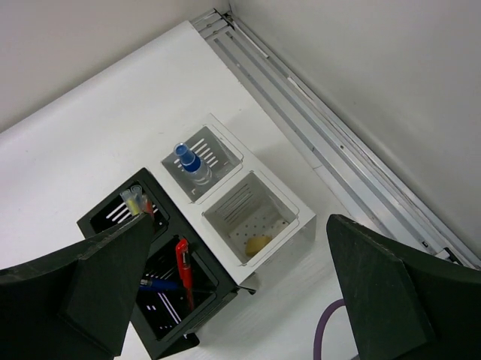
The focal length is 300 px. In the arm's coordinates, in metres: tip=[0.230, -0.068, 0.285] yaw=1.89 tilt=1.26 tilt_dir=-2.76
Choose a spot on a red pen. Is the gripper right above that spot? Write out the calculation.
Red pen: pixel (183, 255)
Spot straight below the gripper: (281, 274)
Gap right in the picture ~ -0.091 m
Gap up in the picture ~ 0.008 m
Picture right, in the arm's axes = (cos(yaw), sin(yaw)) = (cos(1.89), sin(1.89)) = (-0.314, 0.949)
Picture up, in the arm's axes = (-sin(yaw), cos(yaw)) = (-0.949, -0.314)
Move = gap right * picture right + gap up * picture up = -0.091 * (-0.314, 0.949) + 0.008 * (-0.949, -0.314) = (0.021, -0.089) m
Goal = tip + move = (0.230, -0.068) + (0.021, -0.089) = (0.251, -0.157) m
Distance to move = sqrt(0.021**2 + (-0.089)**2) = 0.091 m
Lined up (within 0.02 m)? 0.091 >= 0.02, so no
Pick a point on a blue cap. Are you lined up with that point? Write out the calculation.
Blue cap: pixel (189, 160)
Spot straight below the gripper: (281, 274)
Gap right in the picture ~ -0.091 m
Gap up in the picture ~ 0.119 m
Picture right, in the arm's axes = (cos(yaw), sin(yaw)) = (cos(1.89), sin(1.89)) = (-0.314, 0.949)
Picture up, in the arm's axes = (-sin(yaw), cos(yaw)) = (-0.949, -0.314)
Move = gap right * picture right + gap up * picture up = -0.091 * (-0.314, 0.949) + 0.119 * (-0.949, -0.314) = (-0.084, -0.124) m
Goal = tip + move = (0.230, -0.068) + (-0.084, -0.124) = (0.146, -0.192) m
Distance to move = sqrt((-0.084)**2 + (-0.124)**2) = 0.150 m
Lined up (within 0.02 m)? 0.150 >= 0.02, so no
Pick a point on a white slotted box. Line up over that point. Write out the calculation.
White slotted box: pixel (248, 204)
Spot straight below the gripper: (281, 274)
Gap right in the picture ~ -0.034 m
Gap up in the picture ~ 0.084 m
Picture right, in the arm's axes = (cos(yaw), sin(yaw)) = (cos(1.89), sin(1.89)) = (-0.314, 0.949)
Picture up, in the arm's axes = (-sin(yaw), cos(yaw)) = (-0.949, -0.314)
Move = gap right * picture right + gap up * picture up = -0.034 * (-0.314, 0.949) + 0.084 * (-0.949, -0.314) = (-0.069, -0.059) m
Goal = tip + move = (0.230, -0.068) + (-0.069, -0.059) = (0.161, -0.127) m
Distance to move = sqrt((-0.069)**2 + (-0.059)**2) = 0.091 m
Lined up before the move (within 0.02 m)? 0.091 >= 0.02, so no
